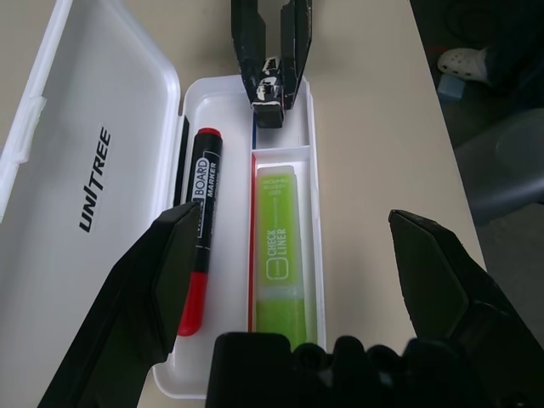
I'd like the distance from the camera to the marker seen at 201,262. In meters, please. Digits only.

0.184

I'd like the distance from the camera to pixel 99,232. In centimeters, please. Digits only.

15.8

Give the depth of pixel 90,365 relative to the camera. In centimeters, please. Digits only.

6.4

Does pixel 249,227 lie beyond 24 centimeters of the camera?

no

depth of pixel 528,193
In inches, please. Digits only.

12.6

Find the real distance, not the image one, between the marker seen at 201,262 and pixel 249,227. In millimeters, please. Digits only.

32

